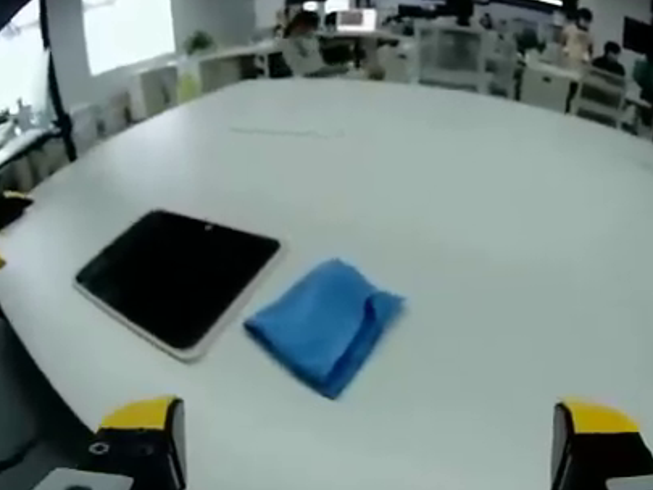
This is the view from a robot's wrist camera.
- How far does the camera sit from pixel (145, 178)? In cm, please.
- 55.4 centimetres
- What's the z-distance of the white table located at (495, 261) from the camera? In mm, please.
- 319 millimetres
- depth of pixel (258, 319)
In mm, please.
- 261 millimetres
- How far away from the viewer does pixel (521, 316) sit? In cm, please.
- 26.0 centimetres
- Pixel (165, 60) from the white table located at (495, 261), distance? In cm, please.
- 573.3 centimetres
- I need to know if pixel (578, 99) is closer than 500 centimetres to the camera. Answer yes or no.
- yes
